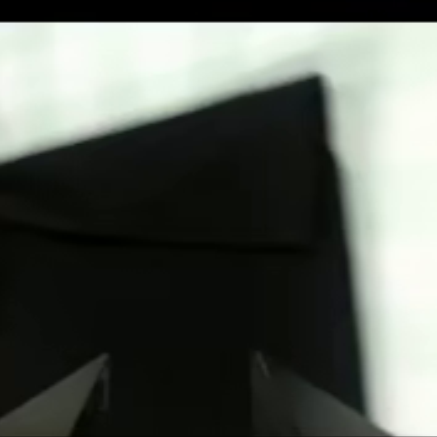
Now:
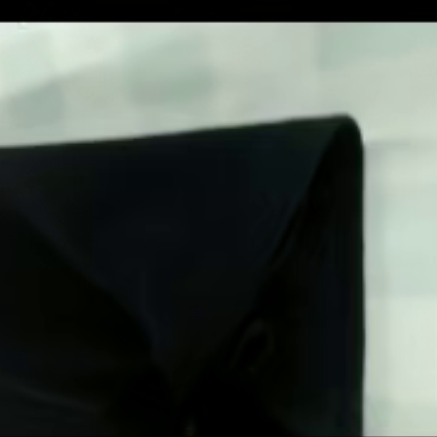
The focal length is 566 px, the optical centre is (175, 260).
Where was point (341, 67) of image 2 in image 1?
out of view
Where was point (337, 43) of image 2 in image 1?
out of view
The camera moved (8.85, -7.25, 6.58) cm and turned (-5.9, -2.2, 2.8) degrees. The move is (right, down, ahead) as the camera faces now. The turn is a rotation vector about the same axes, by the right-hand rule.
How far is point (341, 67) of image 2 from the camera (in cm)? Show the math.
Match in image 1: out of view, so can't triangulate
Depth: about 18.6 cm
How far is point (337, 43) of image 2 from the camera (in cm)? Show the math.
Match in image 1: out of view, so can't triangulate
Depth: about 18.4 cm
